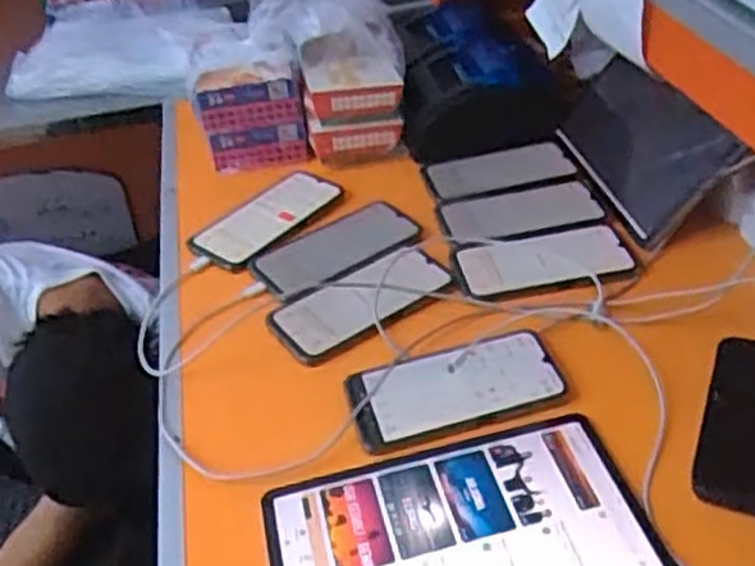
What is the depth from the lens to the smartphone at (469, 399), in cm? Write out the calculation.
Edges: (355, 417), (554, 358)
True span across the view ~ 16.8 cm
Apparent span = sqrt((554 - 355)**2 + (417 - 358)**2) = 208 px
Focal length ~ 850 px
Depth = focal length * true span / apparent span = 850 * 16.8 / 208 = 68.7 cm
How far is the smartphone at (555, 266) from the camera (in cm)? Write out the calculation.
Edges: (458, 277), (627, 247)
True span across the view ~ 16.4 cm
Apparent span = sqrt((627 - 458)**2 + (277 - 247)**2) = 172 px
Depth = focal length * true span / apparent span = 850 * 16.4 / 172 = 81.0 cm
